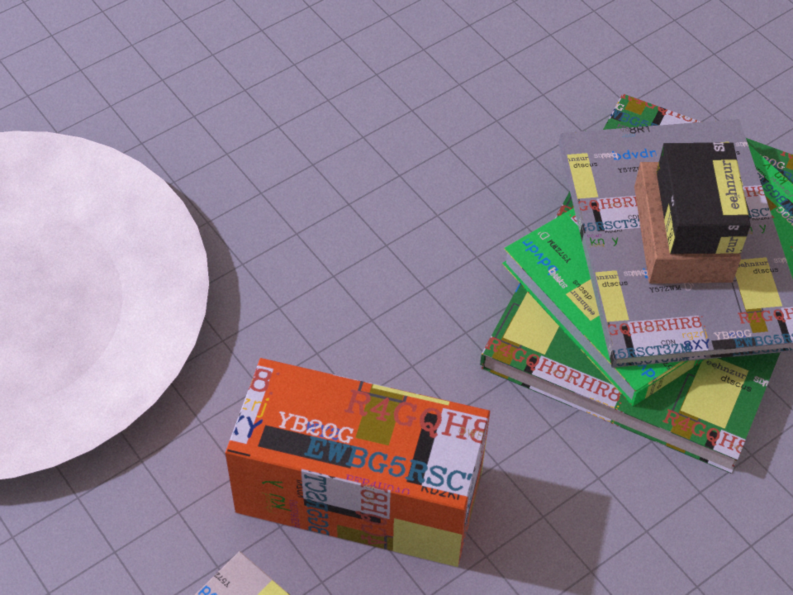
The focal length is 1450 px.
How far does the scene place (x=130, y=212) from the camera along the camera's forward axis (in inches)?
36.65

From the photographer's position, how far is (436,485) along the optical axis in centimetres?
75.6

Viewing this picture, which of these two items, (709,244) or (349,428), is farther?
(709,244)

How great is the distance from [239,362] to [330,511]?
0.439 feet

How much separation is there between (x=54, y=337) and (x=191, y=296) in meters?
0.09

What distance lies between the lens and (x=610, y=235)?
2.909ft

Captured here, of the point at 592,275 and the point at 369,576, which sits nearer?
the point at 369,576

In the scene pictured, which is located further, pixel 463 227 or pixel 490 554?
pixel 463 227

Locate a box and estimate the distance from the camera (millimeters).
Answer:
[357,460], 763 millimeters

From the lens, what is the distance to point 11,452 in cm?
82.8

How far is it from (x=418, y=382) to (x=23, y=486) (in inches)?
9.41

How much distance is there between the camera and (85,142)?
95.3 centimetres

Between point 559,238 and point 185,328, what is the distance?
236mm

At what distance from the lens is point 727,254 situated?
84.7cm

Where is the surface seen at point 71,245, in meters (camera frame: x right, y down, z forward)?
(-0.208, -0.034, 0.926)

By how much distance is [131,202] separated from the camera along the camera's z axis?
93.4 centimetres

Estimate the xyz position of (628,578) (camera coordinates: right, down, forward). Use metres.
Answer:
(0.129, 0.156, 0.806)

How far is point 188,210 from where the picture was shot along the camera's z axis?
0.95 m
